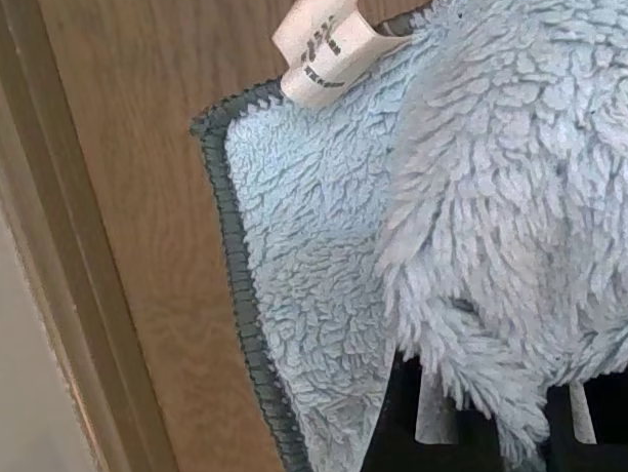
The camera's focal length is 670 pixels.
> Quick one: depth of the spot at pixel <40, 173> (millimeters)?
Close to 505mm.
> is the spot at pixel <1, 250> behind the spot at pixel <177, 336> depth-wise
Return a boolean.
false
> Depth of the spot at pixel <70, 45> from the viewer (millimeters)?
It's 499mm away.
